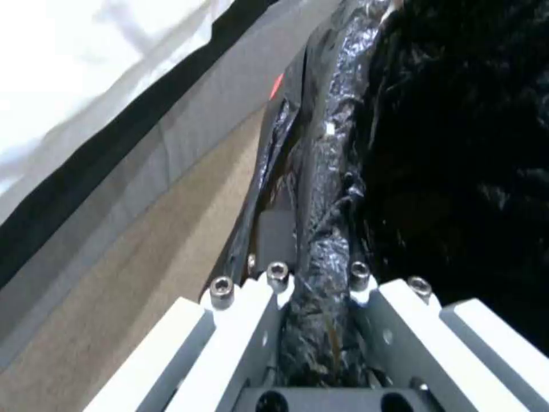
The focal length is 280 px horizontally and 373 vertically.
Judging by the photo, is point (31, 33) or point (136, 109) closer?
point (31, 33)

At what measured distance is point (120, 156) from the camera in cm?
40.8

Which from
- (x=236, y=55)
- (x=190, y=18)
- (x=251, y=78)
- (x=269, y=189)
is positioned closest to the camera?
(x=269, y=189)

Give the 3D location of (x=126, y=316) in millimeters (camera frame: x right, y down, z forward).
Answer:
(-260, 148, 488)

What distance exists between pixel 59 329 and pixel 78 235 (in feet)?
0.401

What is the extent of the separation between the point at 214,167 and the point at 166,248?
195mm

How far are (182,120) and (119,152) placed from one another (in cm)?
19.1

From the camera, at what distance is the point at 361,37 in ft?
0.450

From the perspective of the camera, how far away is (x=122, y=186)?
1.670 ft

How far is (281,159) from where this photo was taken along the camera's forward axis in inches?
5.76

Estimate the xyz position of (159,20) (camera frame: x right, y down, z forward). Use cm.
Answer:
(-13.6, -16.6, 33.1)

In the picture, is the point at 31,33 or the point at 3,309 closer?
the point at 31,33

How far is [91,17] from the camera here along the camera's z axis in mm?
259

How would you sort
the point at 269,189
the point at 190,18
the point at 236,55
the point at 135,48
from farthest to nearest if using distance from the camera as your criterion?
the point at 236,55, the point at 190,18, the point at 135,48, the point at 269,189

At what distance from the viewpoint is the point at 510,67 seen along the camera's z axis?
0.174m

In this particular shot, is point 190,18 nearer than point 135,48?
No

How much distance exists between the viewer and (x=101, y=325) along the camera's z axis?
47.5 centimetres

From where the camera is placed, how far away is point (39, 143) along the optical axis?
24.5cm

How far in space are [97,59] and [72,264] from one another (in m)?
0.326

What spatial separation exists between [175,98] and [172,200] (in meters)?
0.202

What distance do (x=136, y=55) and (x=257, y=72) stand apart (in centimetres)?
44.7

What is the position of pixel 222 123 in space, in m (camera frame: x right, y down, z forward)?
(-0.129, -0.153, 0.695)

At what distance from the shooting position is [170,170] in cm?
61.1
